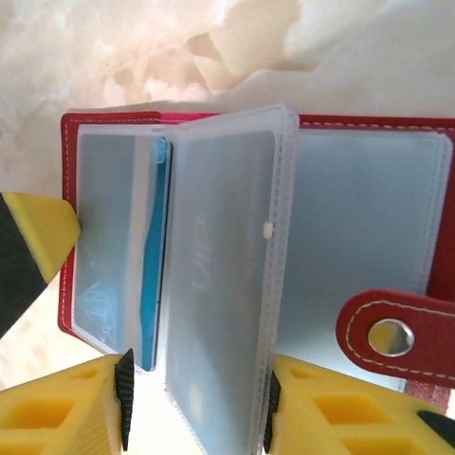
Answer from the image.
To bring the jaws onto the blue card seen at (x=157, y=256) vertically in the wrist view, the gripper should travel 8 mm up.
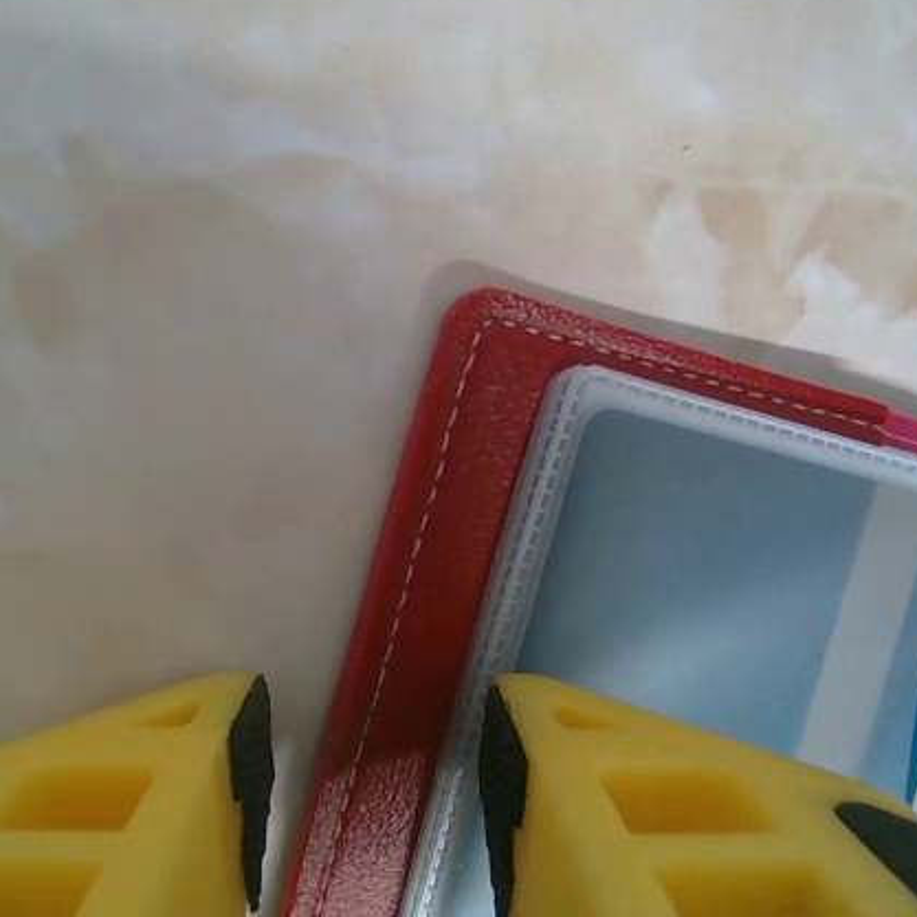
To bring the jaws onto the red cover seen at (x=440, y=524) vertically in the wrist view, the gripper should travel 18 mm up.
